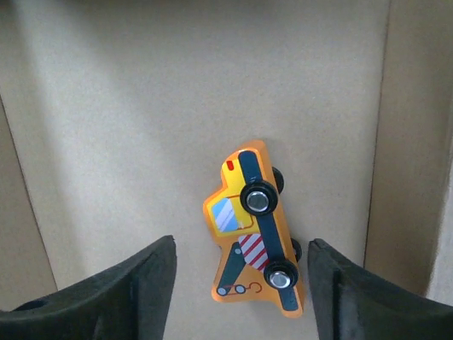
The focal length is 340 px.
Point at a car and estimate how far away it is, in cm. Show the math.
Position in the image: (244, 215)
Edge pixels: (211, 235), (288, 227)
Size in the image = √((288 − 211)² + (235 − 227)²) = 77 px
Real size ≈ 3.6 cm
Distance from the camera = focal length × real size / size in the image = 340 × 3.6 / 77 = 15.9 cm
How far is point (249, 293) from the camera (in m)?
0.167
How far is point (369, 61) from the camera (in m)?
0.141
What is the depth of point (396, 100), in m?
0.128
